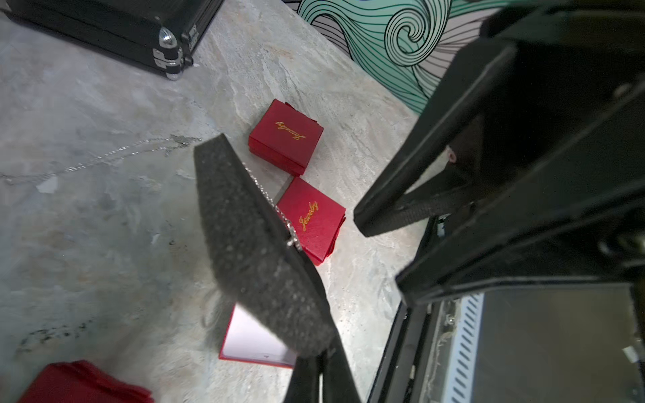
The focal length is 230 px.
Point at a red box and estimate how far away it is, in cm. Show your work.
Pixel: (285, 136)
Endpoints: (259, 122), (312, 152)
Size in the image = √((312 - 259)² + (152 - 122)²) = 61 px
Physical size ≈ 8.2 cm
Distance from the camera = focal length · physical size / size in the image = 230 · 8.2 / 61 = 30.9 cm
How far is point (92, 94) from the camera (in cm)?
28.3
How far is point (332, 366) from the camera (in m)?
0.071
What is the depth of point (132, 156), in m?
0.269
